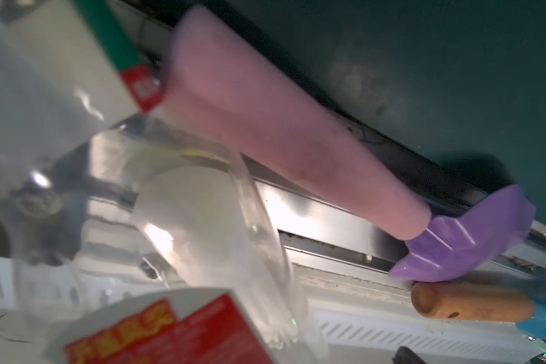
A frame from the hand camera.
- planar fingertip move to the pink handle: left 0.4 in and up 3.4 in
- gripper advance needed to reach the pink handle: 0.5 in
